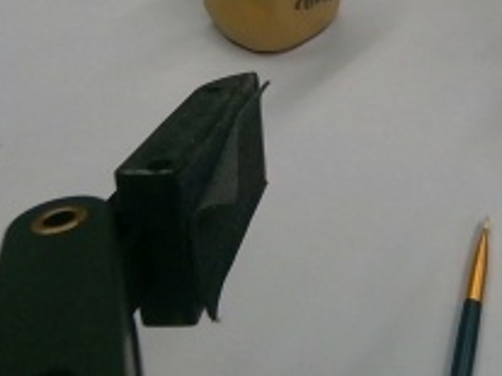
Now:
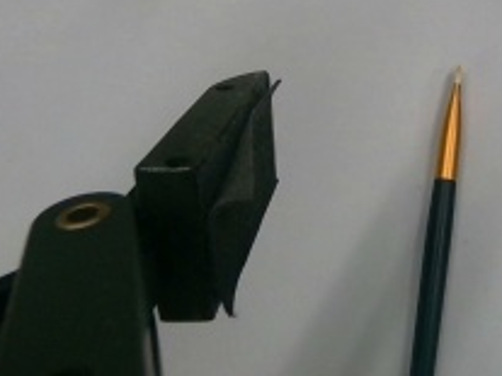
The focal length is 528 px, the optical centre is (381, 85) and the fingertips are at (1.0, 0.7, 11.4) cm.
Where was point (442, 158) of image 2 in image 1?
[471, 284]
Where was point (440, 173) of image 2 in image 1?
[469, 295]
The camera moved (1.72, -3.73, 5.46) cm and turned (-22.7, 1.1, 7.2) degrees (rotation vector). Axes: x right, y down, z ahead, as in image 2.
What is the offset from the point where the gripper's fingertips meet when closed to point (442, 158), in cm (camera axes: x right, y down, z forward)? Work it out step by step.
Match in image 1: (471, 284)
Lens distortion: small
Without the rotation = (471, 284) rotated by (22.7, -1.1, -7.2) degrees = (465, 55)
Parallax in y = 55 - 158 = -103 px
Pixels from centre = 55 - 85 = -30 px
Depth = (focal length * move down - pixels from centre * move ahead) / parallax = (528 * (-3.73) - (-30) * 5.46) / (-103) = (-1969.44 - (-163.8)) / (-103) = -1805.64 / (-103) = 17.5 cm
Right of the camera = (x - centre x) * depth / focal length = (442 - 381) * 17.5 / 528 = 2.0 cm
Down from the camera = (y - centre y) * depth / focal length = (158 - 85) * 17.5 / 528 = 2.4 cm
Offset = (right, down, depth) - fingertips = (2.0, 2.4, 17.5) - (1.0, 0.7, 11.4) = (1.0, 1.7, 6.1) cm
Between the fingers? no
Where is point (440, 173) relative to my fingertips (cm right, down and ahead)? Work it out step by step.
Match in image 1: (469, 295)
Lens distortion: small
Without the rotation = (469, 295) rotated by (22.7, -1.1, -7.2) degrees = (464, 65)
Parallax in y = 65 - 173 = -108 px
Pixels from centre = 65 - 85 = -20 px
Depth = (focal length * move down - pixels from centre * move ahead) / parallax = (528 * (-3.73) - (-20) * 5.46) / (-108) = (-1969.44 - (-109.2)) / (-108) = -1860.24 / (-108) = 17.2 cm
Right of the camera = (x - centre x) * depth / focal length = (440 - 381) * 17.2 / 528 = 1.9 cm
Down from the camera = (y - centre y) * depth / focal length = (173 - 85) * 17.2 / 528 = 2.9 cm
Offset = (right, down, depth) - fingertips = (1.9, 2.9, 17.2) - (1.0, 0.7, 11.4) = (0.9, 2.2, 5.8) cm
Between the fingers? no
